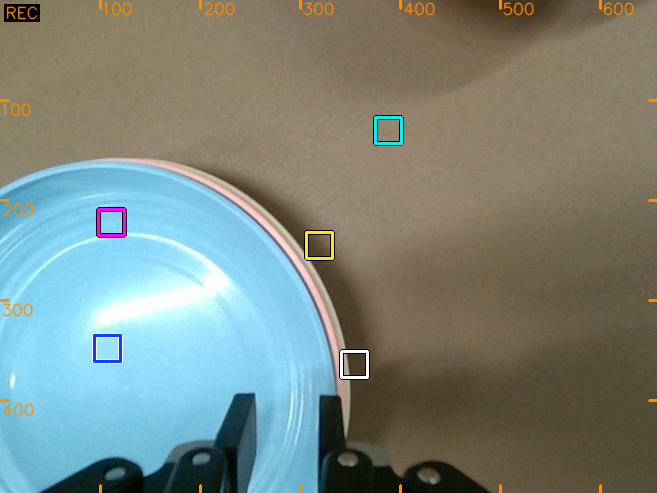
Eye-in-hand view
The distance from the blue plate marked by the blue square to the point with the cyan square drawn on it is 16.5 centimetres.
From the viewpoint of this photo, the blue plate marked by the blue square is 22.3 centimetres away.
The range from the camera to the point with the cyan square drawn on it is 21.2 centimetres.
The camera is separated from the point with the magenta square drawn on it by 21.0 centimetres.
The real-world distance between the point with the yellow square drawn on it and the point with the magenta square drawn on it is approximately 9.4 centimetres.
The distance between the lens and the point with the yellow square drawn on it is 22.0 centimetres.
